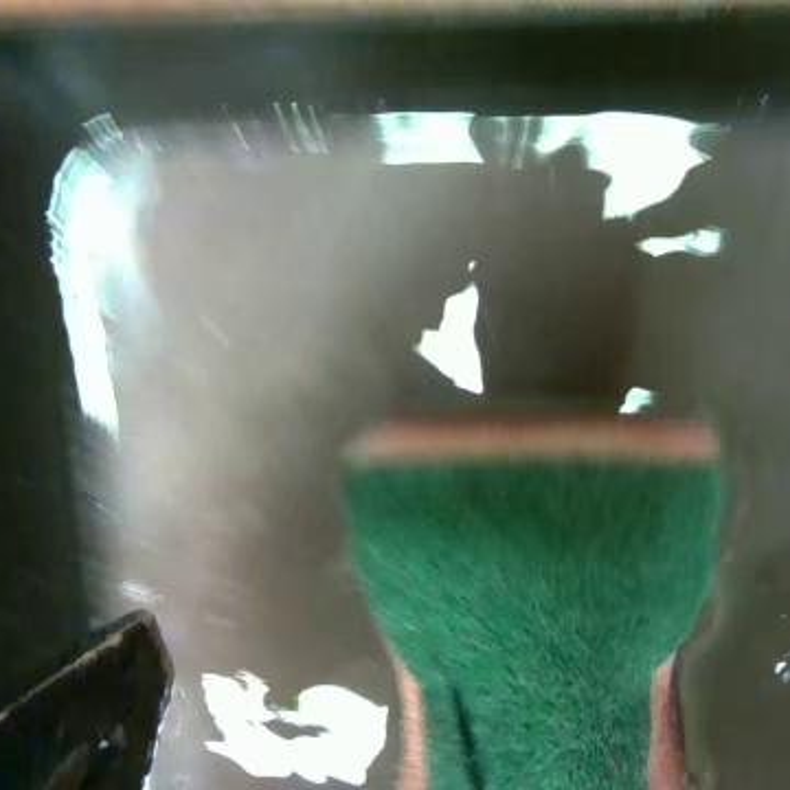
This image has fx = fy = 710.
The gripper's remaining advance to be level with the green sponge is 1 centimeter.
